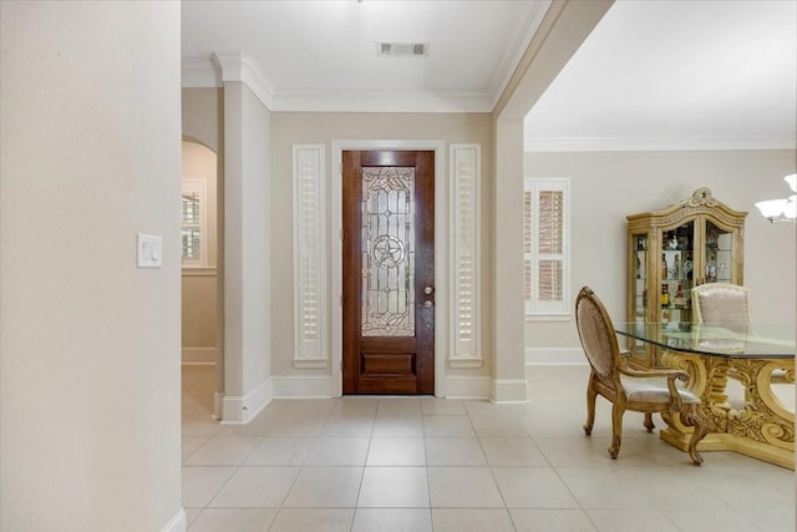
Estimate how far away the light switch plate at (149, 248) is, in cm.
152.1
